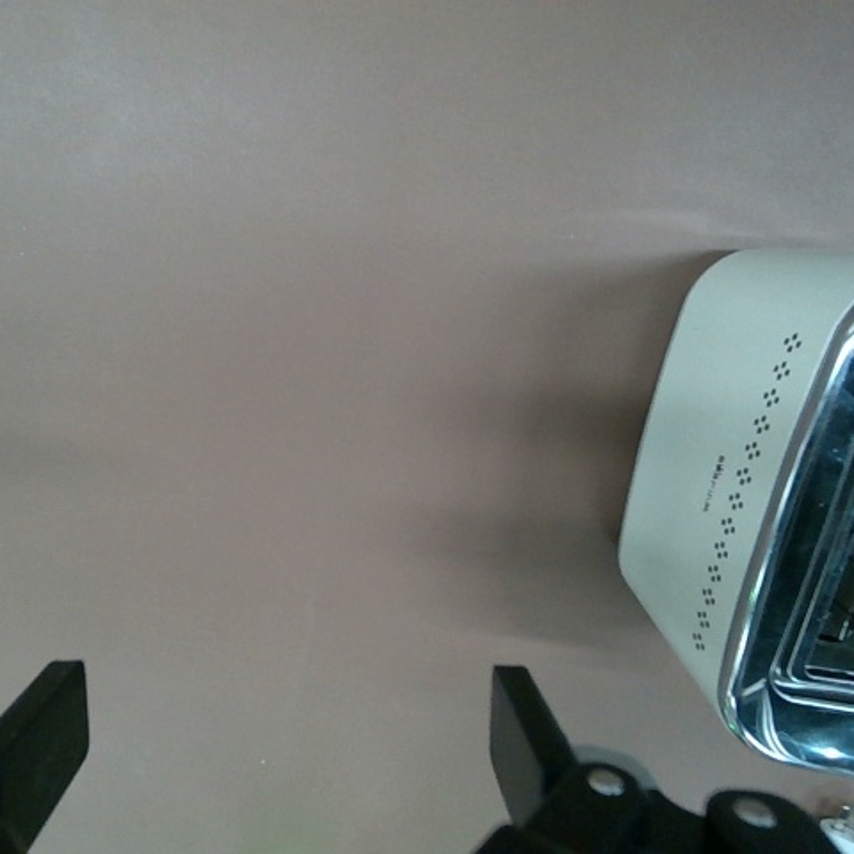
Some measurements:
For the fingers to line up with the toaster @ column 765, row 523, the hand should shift 20.6 cm right.
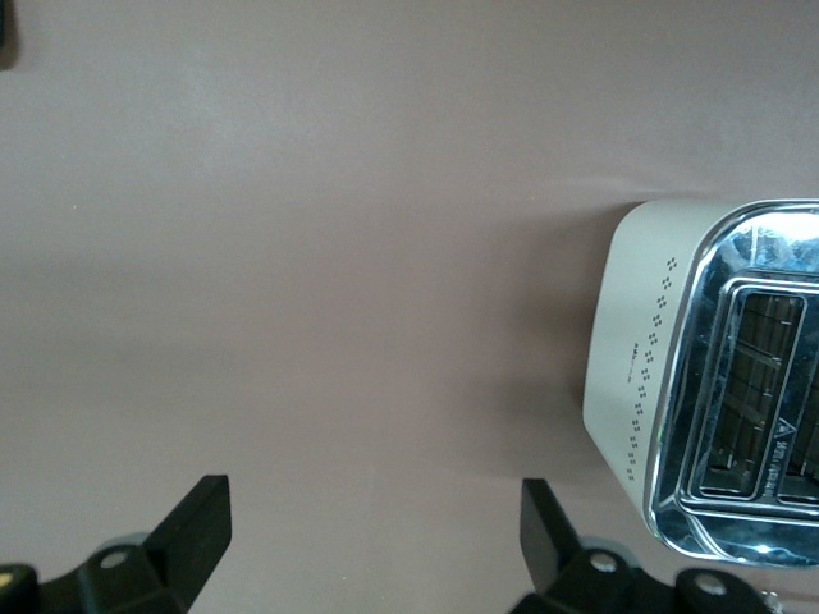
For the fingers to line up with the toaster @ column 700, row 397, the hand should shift 19.7 cm right.
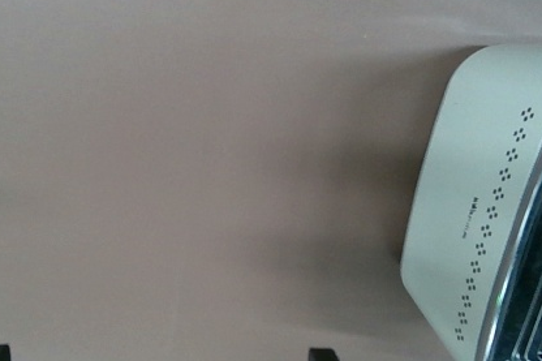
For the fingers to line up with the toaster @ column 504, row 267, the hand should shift 20.4 cm right.
